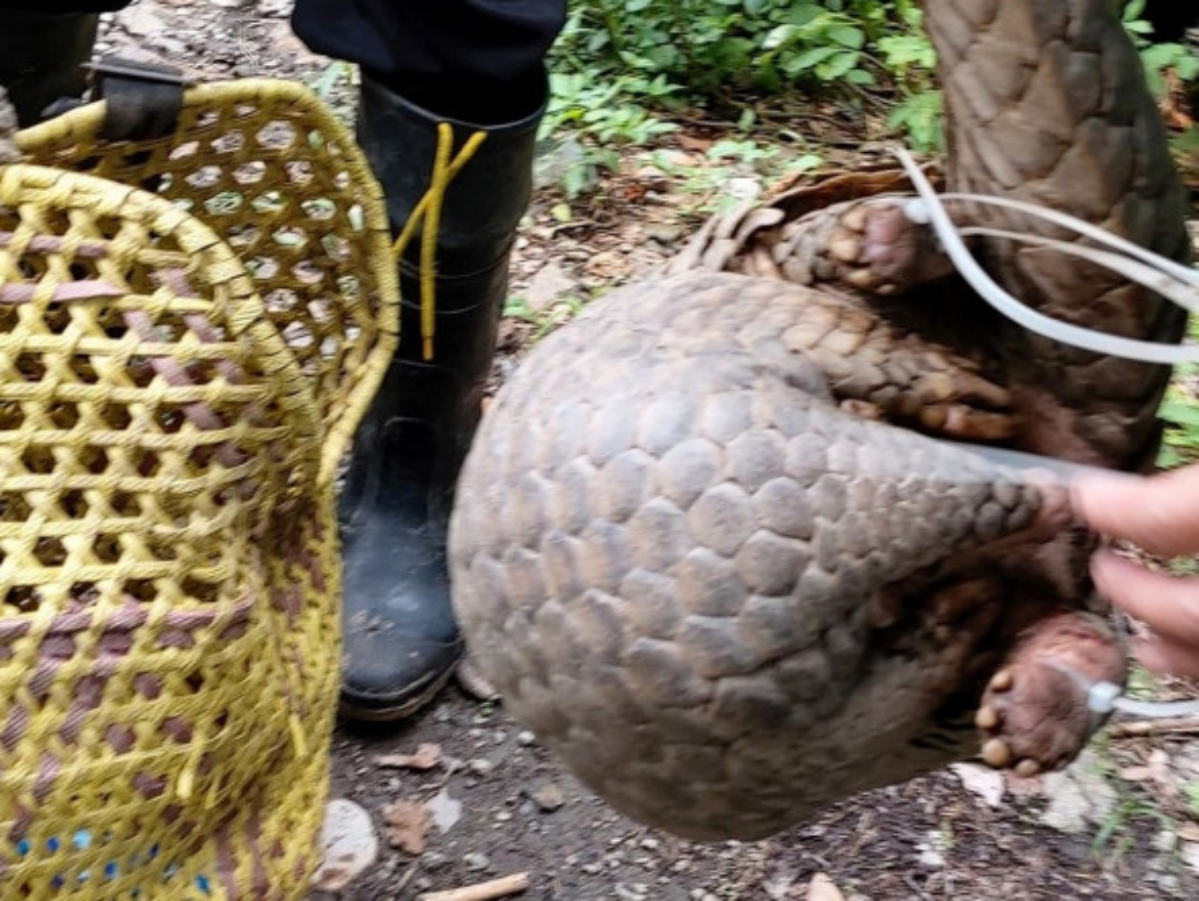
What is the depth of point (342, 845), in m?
1.881
